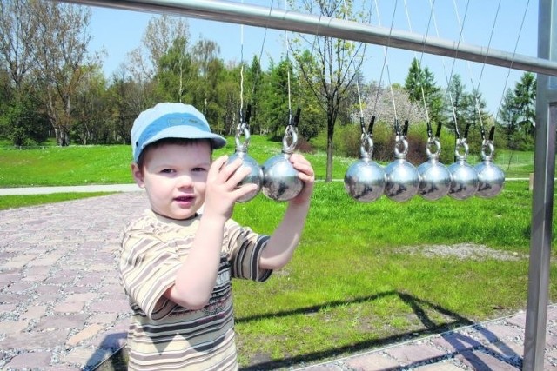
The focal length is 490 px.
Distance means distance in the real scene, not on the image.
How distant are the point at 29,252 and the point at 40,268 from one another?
3.64 ft

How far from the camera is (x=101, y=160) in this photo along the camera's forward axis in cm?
2723

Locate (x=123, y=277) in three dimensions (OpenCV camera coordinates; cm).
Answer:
(-53, 31, 167)

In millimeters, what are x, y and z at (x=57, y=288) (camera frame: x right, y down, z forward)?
(-2467, 1158, 5508)

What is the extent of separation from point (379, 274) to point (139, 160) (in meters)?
4.79

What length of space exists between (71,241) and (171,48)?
23.3 m

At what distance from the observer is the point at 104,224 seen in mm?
9734

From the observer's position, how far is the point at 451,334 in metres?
4.16

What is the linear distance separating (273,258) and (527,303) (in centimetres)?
188

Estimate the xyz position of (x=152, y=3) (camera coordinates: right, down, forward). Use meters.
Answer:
(-0.36, -0.52, 1.39)

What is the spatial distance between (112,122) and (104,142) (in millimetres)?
3730

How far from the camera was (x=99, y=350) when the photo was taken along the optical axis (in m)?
3.89

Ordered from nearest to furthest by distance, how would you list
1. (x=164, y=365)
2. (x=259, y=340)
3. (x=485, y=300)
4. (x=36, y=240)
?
(x=164, y=365), (x=259, y=340), (x=485, y=300), (x=36, y=240)

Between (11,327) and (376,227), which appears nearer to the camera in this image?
(11,327)

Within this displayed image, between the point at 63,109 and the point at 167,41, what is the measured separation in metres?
13.6

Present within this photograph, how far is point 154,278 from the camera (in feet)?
5.14

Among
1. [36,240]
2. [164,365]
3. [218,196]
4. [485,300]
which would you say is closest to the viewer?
[218,196]

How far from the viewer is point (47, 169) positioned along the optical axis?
1018 inches

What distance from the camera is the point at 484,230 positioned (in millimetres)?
8422

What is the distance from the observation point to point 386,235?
8.15 meters

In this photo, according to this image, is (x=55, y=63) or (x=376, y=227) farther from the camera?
(x=55, y=63)

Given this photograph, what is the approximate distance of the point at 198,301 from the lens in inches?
58.1

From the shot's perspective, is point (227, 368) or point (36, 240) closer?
point (227, 368)
